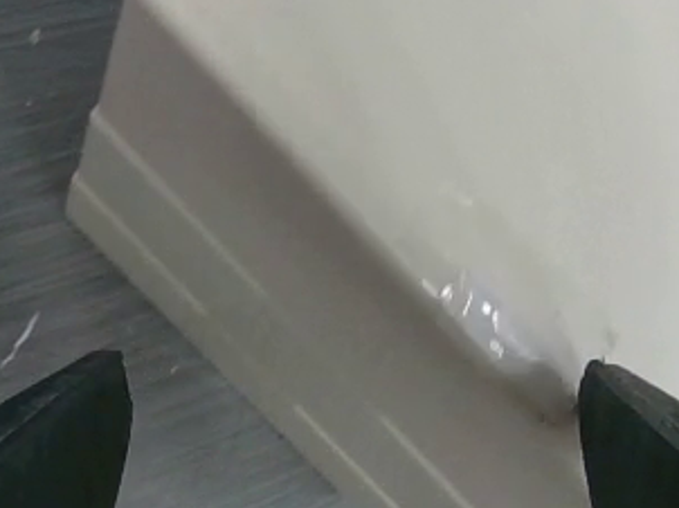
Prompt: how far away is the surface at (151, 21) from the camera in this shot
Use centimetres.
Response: It's roughly 14.1 centimetres from the lens.

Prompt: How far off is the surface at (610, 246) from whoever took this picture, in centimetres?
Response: The depth is 15.9 centimetres.

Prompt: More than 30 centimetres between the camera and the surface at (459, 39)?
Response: no

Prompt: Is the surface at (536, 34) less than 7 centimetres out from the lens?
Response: no

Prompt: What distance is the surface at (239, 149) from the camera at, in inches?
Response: Maybe 6.2 inches.

